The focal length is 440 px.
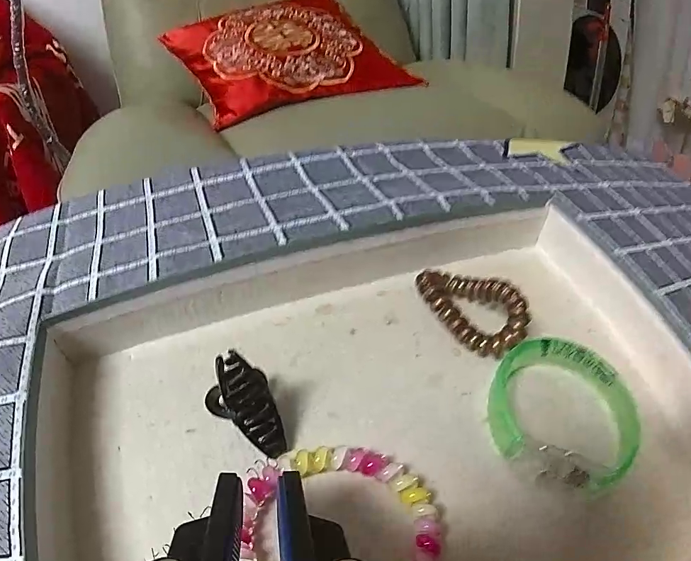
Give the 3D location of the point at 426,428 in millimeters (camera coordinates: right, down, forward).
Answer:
(34, 58, 168)

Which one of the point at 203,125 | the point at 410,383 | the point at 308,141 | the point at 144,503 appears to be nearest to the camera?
the point at 144,503

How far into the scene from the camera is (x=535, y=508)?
142mm

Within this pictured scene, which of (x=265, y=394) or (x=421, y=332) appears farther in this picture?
(x=421, y=332)

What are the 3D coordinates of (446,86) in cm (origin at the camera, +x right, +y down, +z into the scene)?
(21.8, -40.4, 82.8)

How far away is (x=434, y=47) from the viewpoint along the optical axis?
1149mm

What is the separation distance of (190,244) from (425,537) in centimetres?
21.6

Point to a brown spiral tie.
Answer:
(474, 311)

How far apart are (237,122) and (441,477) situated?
706mm

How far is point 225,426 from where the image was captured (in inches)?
6.44

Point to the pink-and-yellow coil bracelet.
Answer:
(357,513)

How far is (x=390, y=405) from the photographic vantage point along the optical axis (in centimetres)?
17.5

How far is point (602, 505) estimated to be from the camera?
14.2 cm

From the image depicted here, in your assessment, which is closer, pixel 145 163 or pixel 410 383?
pixel 410 383

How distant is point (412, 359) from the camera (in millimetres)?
194

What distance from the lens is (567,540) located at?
0.431ft

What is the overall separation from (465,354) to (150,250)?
0.199 meters

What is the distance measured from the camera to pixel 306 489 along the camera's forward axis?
0.145 meters

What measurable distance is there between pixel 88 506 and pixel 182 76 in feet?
3.105
